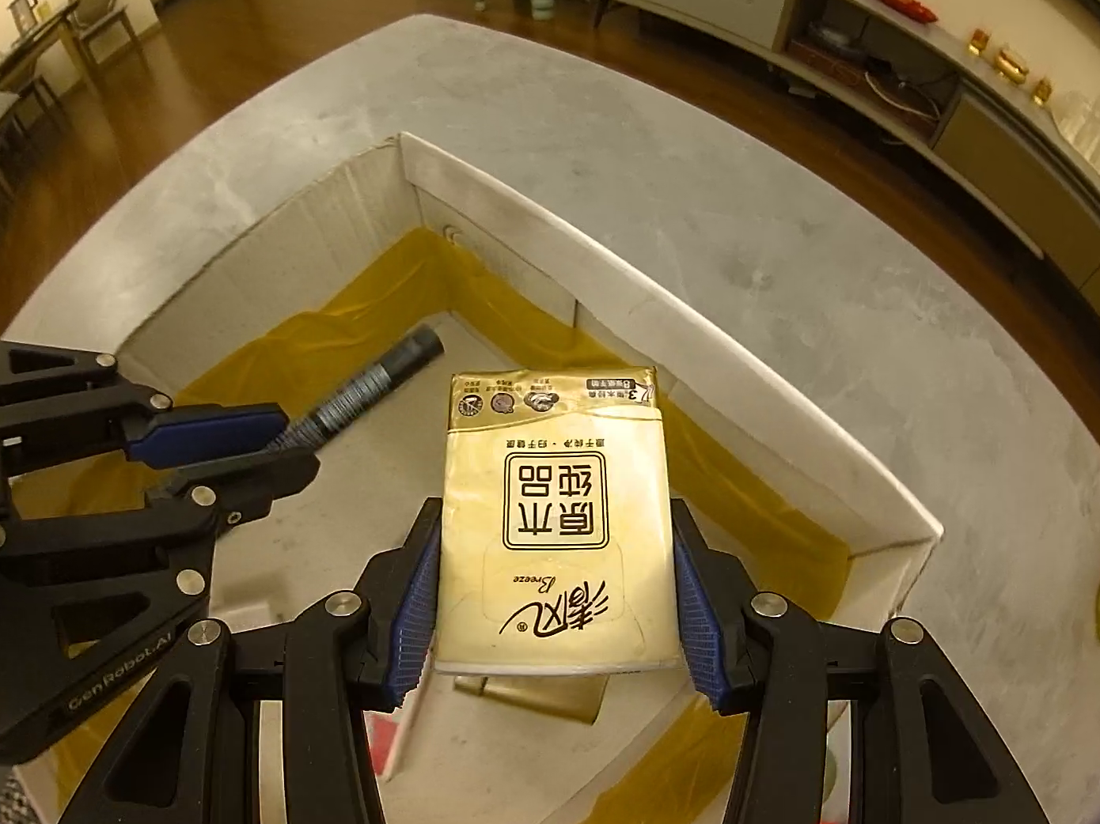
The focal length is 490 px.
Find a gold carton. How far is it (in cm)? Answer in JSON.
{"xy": [558, 576], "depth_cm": 9.6}
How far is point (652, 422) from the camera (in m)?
0.114
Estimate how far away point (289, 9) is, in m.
1.745
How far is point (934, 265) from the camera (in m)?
0.298
